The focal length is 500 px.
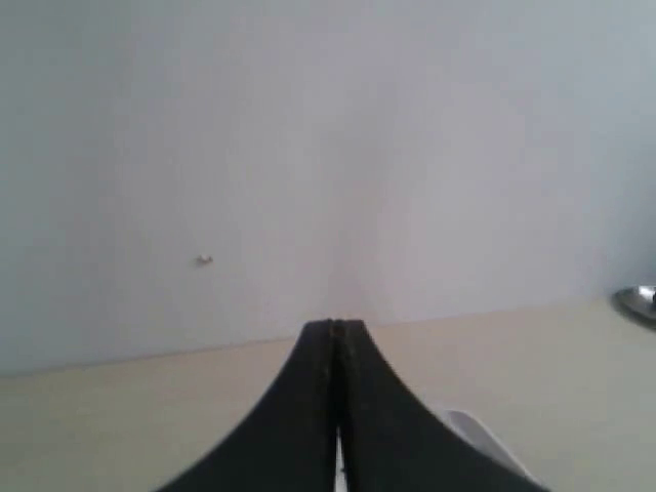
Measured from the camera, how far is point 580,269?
2.681 ft

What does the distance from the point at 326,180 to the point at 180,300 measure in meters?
0.233

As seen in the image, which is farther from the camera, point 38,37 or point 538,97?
point 538,97

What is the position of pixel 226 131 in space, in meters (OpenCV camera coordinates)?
(-0.113, -0.103, 0.569)

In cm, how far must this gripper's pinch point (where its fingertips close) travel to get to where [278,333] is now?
59.0

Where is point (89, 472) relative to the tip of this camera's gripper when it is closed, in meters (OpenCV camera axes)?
(-0.210, 0.187, 0.329)

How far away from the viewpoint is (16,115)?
502 millimetres

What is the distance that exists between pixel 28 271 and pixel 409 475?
0.591 meters

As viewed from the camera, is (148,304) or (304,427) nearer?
(304,427)

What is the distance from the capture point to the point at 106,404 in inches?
21.29

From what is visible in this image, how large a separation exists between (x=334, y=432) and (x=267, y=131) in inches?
20.16

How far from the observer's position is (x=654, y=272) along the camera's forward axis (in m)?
0.880

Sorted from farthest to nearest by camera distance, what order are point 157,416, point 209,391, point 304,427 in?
point 209,391
point 157,416
point 304,427

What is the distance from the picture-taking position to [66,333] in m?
0.588

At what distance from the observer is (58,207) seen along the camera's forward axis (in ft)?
1.777

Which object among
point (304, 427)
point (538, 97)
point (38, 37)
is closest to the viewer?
point (304, 427)

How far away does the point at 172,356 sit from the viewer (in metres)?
0.638

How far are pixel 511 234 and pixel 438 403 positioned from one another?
0.971ft

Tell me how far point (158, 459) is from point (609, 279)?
744 mm

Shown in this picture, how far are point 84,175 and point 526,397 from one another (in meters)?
0.553

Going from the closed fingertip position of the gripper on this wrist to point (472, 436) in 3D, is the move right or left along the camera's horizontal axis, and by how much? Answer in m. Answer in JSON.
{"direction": "right", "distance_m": 0.147}

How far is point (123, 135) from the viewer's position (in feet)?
1.770

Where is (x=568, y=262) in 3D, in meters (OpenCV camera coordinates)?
(0.383, 0.063, 0.804)

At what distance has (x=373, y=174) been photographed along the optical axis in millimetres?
644

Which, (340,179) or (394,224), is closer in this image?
(340,179)

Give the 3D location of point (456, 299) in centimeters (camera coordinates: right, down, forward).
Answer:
(19.7, 11.5, 76.3)

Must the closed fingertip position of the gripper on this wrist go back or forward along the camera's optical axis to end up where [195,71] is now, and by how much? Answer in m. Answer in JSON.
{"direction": "forward", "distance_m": 0.417}
